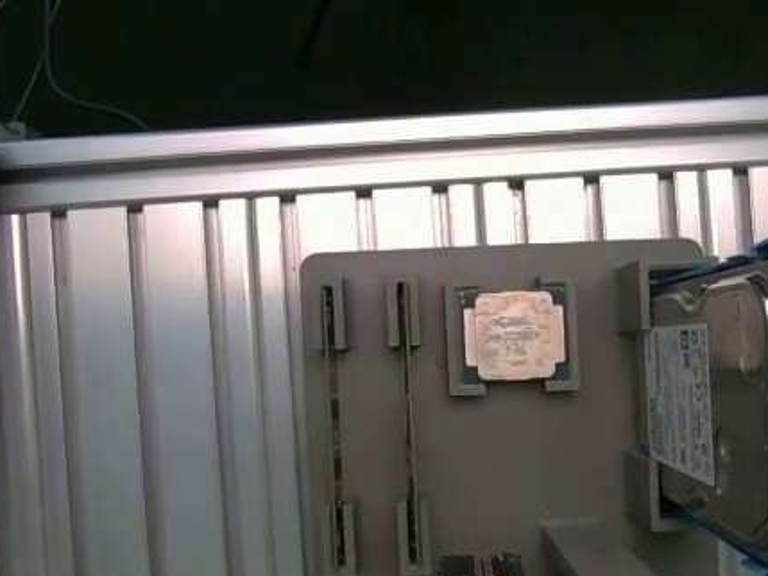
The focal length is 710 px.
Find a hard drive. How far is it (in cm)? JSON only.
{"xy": [750, 417], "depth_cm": 23.3}
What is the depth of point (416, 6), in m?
1.217
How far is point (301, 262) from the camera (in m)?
0.367
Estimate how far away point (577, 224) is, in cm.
36.9
